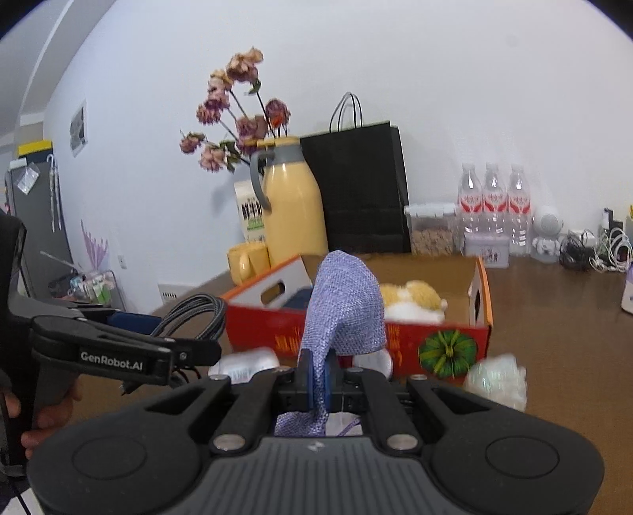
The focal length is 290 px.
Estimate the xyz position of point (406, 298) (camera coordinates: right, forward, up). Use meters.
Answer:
(0.108, 0.347, -0.016)

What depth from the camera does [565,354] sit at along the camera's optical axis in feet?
0.837

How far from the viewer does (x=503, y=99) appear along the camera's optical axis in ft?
1.642

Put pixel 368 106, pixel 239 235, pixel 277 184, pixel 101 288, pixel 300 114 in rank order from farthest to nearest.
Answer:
pixel 101 288 > pixel 239 235 > pixel 300 114 > pixel 368 106 > pixel 277 184

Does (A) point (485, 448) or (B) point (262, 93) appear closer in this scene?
(A) point (485, 448)

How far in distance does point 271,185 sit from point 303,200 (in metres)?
0.075

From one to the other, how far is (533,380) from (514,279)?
12.18 inches

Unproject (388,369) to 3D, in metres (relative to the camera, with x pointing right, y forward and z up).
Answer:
(0.067, 0.265, -0.079)

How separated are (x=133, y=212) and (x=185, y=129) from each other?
594mm

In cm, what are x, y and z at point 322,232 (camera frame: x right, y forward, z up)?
(1.2, 65.4, 11.8)

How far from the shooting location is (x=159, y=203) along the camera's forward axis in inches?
45.60

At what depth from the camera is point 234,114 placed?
0.838m

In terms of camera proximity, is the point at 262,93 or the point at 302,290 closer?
the point at 302,290

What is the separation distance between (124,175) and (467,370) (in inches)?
65.46

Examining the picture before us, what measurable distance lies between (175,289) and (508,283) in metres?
1.336

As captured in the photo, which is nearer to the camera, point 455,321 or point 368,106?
point 455,321

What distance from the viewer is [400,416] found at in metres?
0.066

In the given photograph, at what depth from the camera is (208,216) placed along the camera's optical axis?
1.048 metres

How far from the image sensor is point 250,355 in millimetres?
290

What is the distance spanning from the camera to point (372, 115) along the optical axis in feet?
2.202

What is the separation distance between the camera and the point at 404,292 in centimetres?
35.7

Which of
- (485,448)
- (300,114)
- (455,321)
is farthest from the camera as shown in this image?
(300,114)

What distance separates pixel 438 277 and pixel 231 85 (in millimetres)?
670
